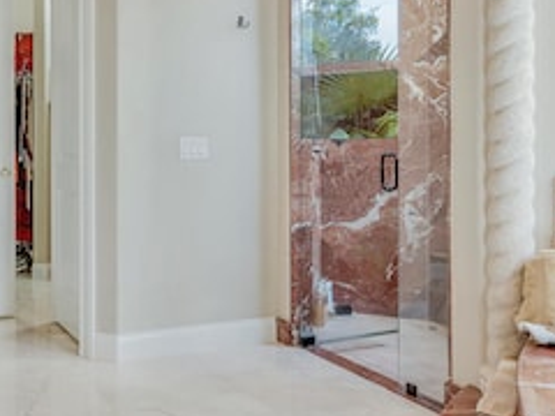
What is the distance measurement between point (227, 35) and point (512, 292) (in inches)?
75.0

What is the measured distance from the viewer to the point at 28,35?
5.19m

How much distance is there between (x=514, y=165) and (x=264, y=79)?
1.59 metres

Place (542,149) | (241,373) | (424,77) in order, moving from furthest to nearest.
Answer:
1. (424,77)
2. (241,373)
3. (542,149)

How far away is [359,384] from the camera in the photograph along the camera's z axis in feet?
9.92

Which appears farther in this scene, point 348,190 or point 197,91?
point 348,190

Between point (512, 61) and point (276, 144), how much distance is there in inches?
59.5

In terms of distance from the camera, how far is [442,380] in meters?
2.92

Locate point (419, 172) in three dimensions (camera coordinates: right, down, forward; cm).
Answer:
(73, -20, 371)

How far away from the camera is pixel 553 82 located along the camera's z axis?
7.71 feet

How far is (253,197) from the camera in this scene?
3.57m

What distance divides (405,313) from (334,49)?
1.61m

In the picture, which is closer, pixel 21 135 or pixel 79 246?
pixel 79 246

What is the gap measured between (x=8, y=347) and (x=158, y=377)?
0.94m

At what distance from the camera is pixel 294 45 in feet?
11.7

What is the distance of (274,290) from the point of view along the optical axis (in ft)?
11.9

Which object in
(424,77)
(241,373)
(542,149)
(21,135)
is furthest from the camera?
(21,135)

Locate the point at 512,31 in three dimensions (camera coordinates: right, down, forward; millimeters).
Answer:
(750, -586, 2306)

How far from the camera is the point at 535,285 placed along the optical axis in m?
2.22

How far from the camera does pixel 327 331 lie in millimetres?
3786

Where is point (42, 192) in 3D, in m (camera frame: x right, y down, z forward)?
(-1.92, -0.12, 5.18)

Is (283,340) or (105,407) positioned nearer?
(105,407)

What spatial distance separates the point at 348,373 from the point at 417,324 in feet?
1.47
